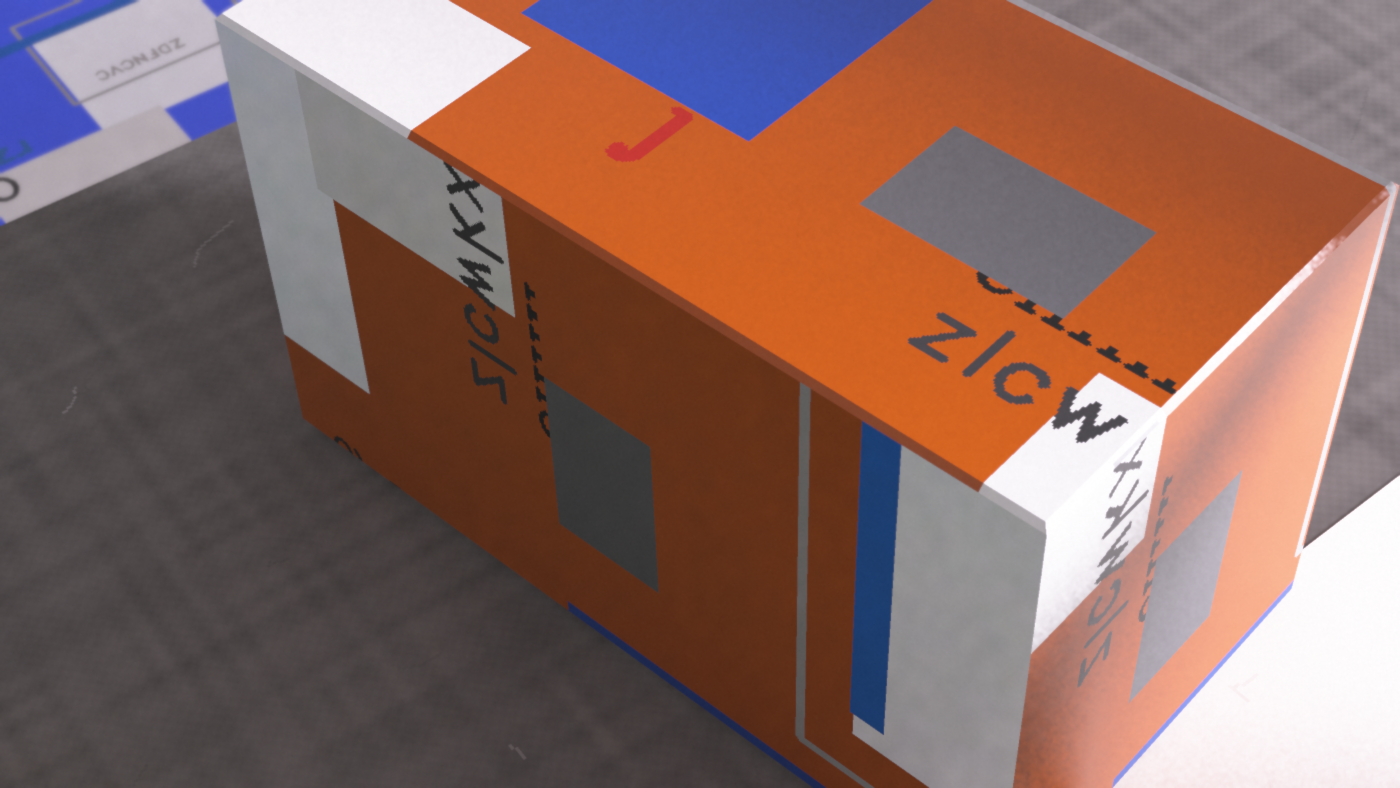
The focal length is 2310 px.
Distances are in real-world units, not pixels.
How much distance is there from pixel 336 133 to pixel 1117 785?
13.1 centimetres

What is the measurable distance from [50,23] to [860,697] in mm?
1266

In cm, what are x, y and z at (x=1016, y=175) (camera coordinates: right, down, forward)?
(3.7, -2.5, 26.7)

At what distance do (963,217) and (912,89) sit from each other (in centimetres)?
2.3

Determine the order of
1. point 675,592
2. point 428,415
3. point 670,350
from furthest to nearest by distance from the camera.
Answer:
point 428,415 → point 675,592 → point 670,350

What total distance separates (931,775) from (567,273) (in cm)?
7.4

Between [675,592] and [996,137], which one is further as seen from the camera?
[675,592]

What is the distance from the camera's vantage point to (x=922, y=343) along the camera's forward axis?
24.9 cm

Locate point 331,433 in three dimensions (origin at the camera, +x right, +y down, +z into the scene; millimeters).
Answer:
(-55, 6, 343)

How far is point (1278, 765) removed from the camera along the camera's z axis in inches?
11.89

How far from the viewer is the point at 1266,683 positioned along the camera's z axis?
311 mm

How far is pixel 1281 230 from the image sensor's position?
0.852 feet

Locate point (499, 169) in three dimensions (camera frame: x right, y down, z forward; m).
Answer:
(-0.023, -0.026, 0.270)

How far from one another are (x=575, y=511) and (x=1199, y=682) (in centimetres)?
8.6

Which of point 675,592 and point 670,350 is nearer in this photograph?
point 670,350

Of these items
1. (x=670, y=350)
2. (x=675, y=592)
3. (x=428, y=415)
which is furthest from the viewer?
(x=428, y=415)

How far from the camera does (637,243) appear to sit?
261 millimetres

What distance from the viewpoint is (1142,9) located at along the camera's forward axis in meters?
0.411

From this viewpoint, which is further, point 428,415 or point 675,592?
point 428,415

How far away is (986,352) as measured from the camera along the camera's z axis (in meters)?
0.248

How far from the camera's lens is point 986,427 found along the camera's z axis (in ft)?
0.789

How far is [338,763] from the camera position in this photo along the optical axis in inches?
12.06

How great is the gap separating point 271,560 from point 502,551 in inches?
1.34
